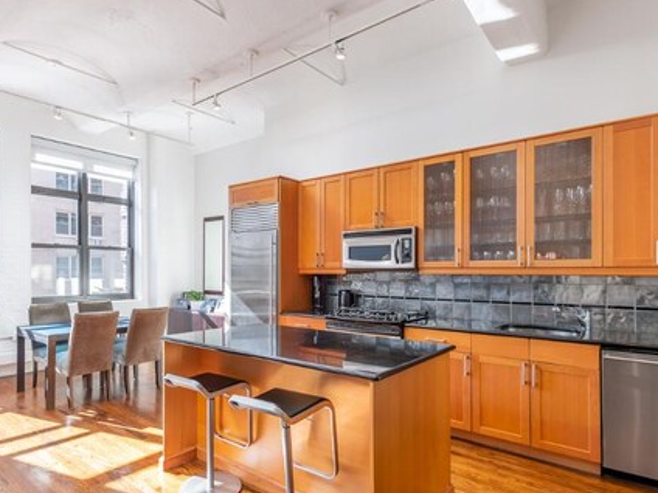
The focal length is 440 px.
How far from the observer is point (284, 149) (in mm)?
5303

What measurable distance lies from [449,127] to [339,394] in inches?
112

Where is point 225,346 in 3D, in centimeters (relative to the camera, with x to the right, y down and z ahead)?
(-57, 55, 229)

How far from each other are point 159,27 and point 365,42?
177 centimetres

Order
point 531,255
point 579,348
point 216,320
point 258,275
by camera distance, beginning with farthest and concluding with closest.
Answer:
point 216,320, point 258,275, point 531,255, point 579,348

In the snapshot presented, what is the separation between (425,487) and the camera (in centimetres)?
224

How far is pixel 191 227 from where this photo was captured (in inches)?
279

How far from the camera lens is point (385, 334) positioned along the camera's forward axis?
147 inches

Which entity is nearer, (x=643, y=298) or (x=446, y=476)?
(x=446, y=476)

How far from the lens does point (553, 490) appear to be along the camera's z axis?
2.69m

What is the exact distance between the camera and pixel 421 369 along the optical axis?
221 centimetres

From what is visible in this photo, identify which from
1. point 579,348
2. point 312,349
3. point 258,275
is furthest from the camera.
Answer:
point 258,275

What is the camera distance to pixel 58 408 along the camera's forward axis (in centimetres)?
375

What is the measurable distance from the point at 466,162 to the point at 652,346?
5.97 ft

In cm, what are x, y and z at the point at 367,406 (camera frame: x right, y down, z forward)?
(18, 81, 219)

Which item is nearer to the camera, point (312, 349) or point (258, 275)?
point (312, 349)

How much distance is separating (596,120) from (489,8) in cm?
118

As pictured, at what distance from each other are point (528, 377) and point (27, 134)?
19.5 feet

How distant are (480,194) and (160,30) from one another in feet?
9.48

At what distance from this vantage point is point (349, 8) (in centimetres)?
334

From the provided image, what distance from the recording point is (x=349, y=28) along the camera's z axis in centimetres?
381

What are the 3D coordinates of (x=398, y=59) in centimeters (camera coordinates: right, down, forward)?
(63, -179, 447)

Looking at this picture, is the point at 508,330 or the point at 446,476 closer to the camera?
the point at 446,476
